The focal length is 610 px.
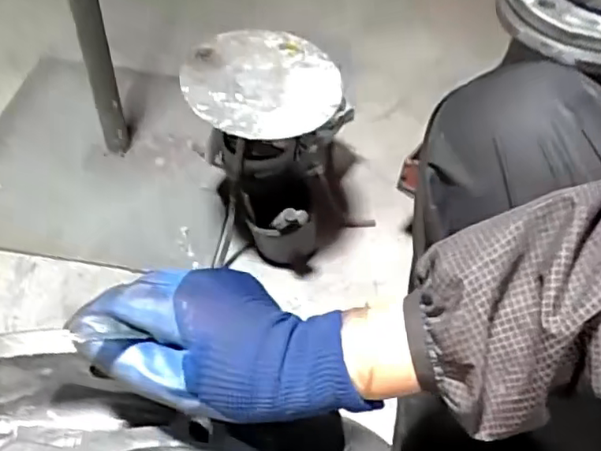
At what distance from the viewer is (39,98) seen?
80.5 cm

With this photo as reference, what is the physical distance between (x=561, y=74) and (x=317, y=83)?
0.33m

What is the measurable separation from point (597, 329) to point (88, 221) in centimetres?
66.8

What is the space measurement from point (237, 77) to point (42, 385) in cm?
38.6

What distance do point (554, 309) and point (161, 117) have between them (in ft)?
2.44

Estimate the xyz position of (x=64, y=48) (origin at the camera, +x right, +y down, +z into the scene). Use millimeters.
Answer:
(-411, -308, 1064)

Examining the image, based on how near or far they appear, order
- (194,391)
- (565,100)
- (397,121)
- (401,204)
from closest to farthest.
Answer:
(194,391) < (565,100) < (401,204) < (397,121)

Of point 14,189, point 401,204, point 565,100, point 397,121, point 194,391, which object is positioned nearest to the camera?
point 194,391

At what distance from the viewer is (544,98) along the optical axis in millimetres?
349

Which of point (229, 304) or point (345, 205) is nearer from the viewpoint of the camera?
point (229, 304)

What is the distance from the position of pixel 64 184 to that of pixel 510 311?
0.67m

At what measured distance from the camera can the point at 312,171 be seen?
75.1 cm

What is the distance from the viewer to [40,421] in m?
0.37

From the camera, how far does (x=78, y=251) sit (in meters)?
0.78

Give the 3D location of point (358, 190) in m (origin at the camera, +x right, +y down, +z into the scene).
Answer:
(0.085, -0.052, 0.907)

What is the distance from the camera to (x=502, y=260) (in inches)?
11.22

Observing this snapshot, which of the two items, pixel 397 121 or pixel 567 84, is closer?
pixel 567 84

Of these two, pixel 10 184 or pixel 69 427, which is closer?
pixel 69 427

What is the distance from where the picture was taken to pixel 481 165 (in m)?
0.37

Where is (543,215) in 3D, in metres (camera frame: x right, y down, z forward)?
(0.113, -0.005, 0.289)

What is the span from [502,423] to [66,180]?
0.68 meters

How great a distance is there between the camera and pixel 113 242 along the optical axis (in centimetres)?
78.4

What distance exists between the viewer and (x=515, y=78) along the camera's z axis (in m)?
0.36
